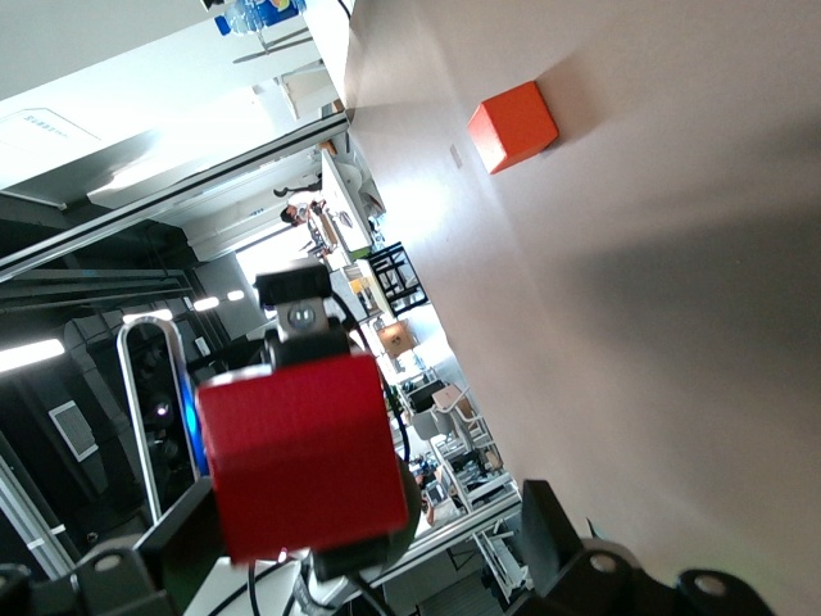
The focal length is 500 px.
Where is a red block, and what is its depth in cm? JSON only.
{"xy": [511, 127], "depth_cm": 38.3}
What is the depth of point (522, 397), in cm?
84.7
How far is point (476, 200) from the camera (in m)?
0.633
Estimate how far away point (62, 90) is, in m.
2.242
